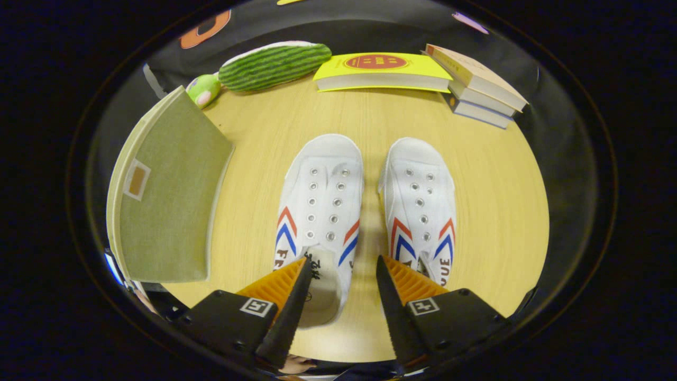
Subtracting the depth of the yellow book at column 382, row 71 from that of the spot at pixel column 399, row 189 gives -7.1 cm.
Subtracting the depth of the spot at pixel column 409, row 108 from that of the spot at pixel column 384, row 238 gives -9.5 cm.
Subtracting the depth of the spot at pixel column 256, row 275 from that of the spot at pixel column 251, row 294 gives -9.3 cm.
